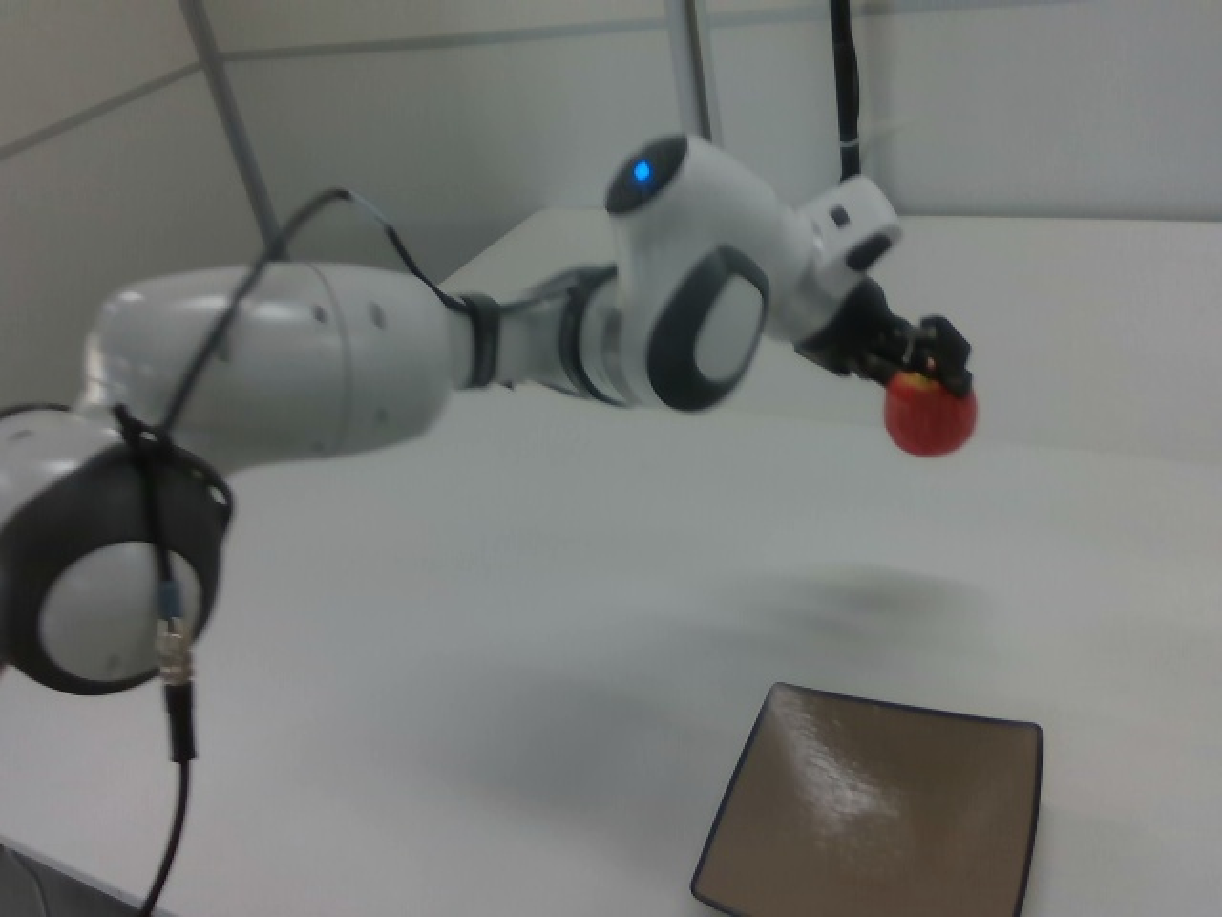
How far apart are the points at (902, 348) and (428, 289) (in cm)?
40.2
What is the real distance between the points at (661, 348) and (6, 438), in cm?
37.6
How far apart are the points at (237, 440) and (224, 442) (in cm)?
0.7
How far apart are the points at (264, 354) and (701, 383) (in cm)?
29.1
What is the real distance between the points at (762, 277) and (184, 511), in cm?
40.9
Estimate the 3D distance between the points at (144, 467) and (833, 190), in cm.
52.3
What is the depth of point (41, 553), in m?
0.498
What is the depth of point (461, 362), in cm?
76.8
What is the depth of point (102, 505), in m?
0.510
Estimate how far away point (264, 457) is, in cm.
60.3
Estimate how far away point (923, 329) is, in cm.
86.9
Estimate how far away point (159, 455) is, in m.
0.537
